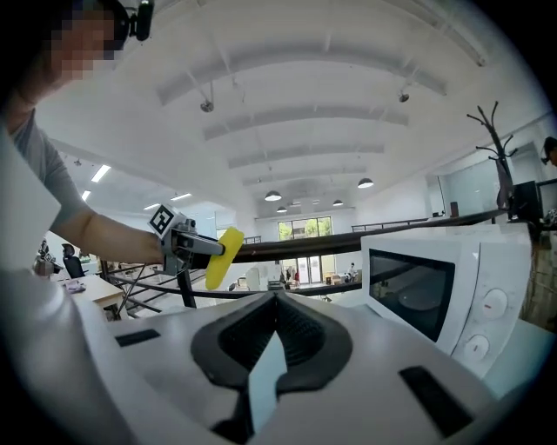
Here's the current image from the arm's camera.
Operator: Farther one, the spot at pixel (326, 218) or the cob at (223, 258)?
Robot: I think the spot at pixel (326, 218).
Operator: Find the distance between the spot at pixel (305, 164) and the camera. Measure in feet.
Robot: It's about 15.3 ft away.
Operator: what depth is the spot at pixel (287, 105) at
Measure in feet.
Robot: It's about 7.6 ft away.
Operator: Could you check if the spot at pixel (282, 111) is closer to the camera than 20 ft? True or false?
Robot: True
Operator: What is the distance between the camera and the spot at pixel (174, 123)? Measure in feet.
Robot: I'd estimate 6.6 ft.
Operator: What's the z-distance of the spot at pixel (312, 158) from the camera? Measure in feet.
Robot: I'd say 14.1 ft.
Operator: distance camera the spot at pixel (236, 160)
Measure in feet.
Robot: Its depth is about 13.6 ft.
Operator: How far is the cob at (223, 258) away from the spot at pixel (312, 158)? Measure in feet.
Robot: The distance is about 16.0 ft.
